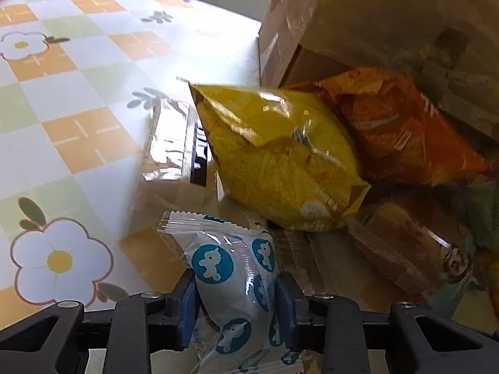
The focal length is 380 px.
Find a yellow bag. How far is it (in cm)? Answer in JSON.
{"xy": [283, 152], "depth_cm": 17.6}
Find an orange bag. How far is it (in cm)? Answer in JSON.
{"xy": [406, 141], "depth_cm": 19.4}
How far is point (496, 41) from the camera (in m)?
0.210
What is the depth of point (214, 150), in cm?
19.4
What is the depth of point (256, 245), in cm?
14.0
